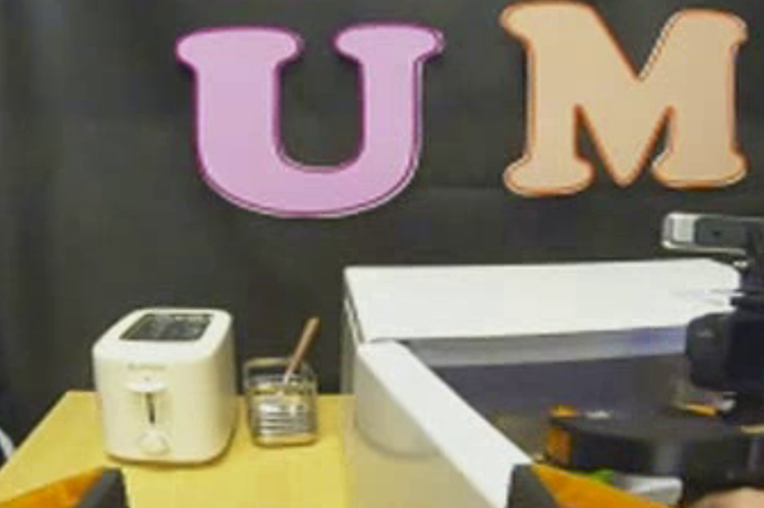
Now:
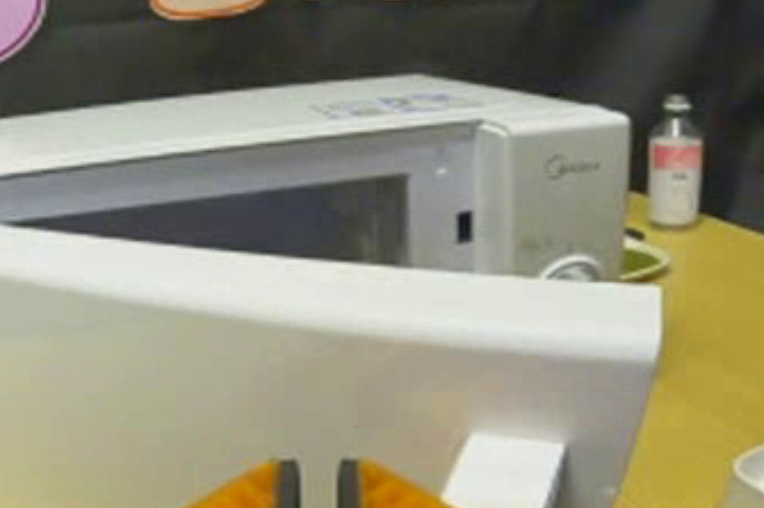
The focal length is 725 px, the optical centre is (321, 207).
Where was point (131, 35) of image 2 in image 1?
[478, 200]
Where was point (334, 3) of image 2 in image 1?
[637, 189]
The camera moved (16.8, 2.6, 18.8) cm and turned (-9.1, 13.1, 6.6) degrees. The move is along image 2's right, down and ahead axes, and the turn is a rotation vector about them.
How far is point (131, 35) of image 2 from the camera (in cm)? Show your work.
Match in image 1: (478, 200)
Lens distortion: too large to triangulate
Estimated depth: about 66.1 cm
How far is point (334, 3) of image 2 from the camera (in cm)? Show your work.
Match in image 1: (637, 189)
Lens distortion: too large to triangulate
Estimated depth: about 69.8 cm
